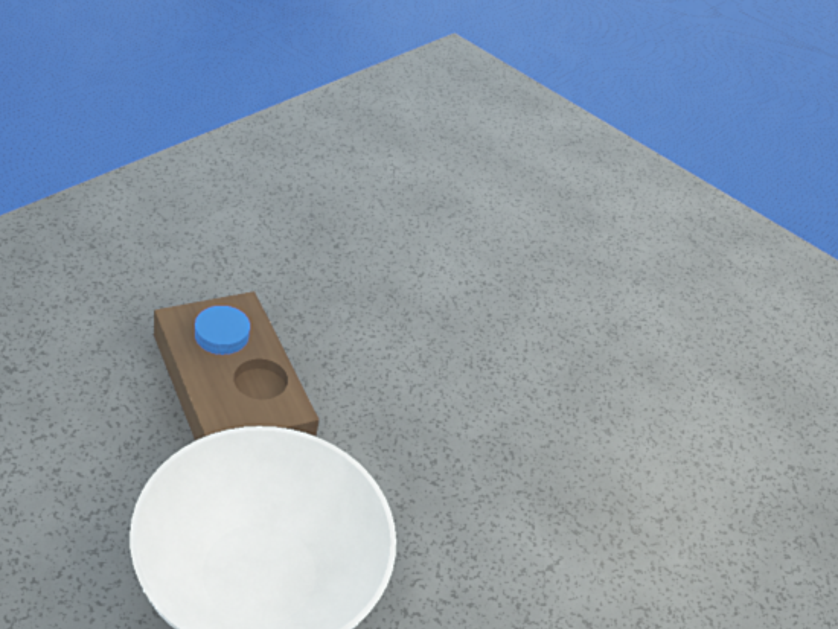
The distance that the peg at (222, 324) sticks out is 1 cm.
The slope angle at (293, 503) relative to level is 38 degrees.
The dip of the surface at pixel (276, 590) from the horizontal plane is 0 degrees.
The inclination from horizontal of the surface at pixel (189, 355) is 0 degrees.
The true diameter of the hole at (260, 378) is 3 cm.
